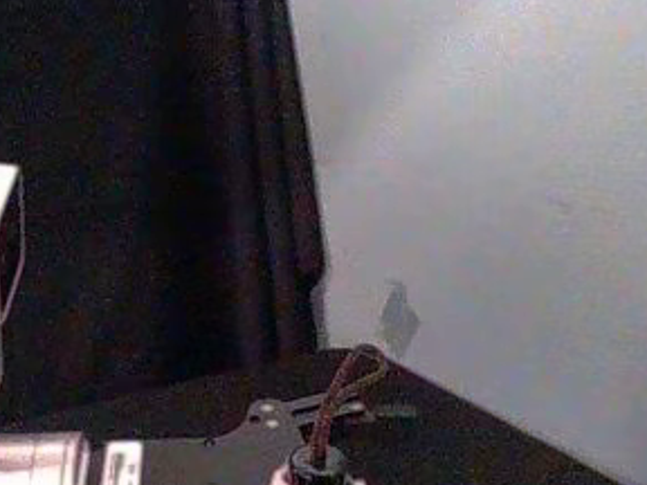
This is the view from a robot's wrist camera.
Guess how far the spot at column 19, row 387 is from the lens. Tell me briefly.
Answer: 0.875 metres from the camera.
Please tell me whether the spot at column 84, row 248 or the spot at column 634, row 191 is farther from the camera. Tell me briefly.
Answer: The spot at column 84, row 248 is more distant.
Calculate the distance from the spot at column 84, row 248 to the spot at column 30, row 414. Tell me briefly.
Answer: About 0.181 metres apart.
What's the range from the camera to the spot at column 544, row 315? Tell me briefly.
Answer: About 0.657 metres from the camera.
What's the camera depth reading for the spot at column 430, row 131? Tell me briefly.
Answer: Somewhere near 0.752 metres.
